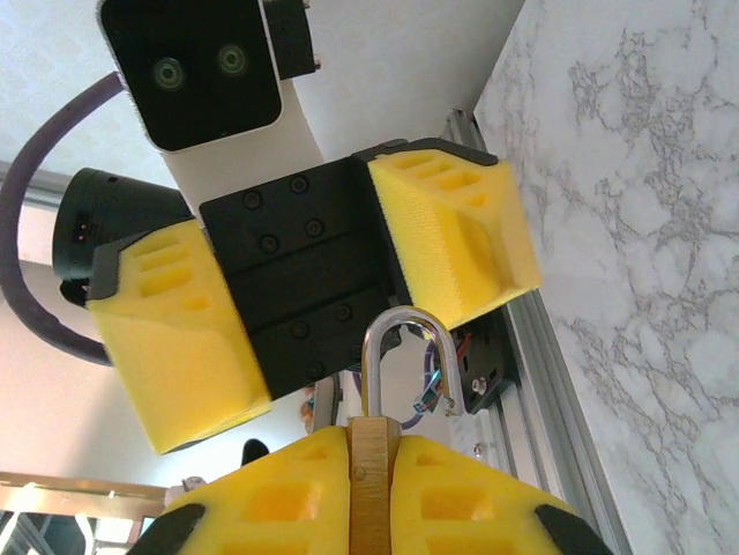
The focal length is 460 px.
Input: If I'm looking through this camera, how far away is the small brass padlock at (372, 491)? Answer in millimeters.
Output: 76 mm
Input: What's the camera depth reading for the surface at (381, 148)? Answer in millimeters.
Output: 145 mm
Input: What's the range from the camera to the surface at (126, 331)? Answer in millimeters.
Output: 81 mm
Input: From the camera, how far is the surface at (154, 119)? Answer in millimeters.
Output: 130 mm
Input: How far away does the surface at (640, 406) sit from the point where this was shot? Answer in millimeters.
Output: 221 mm
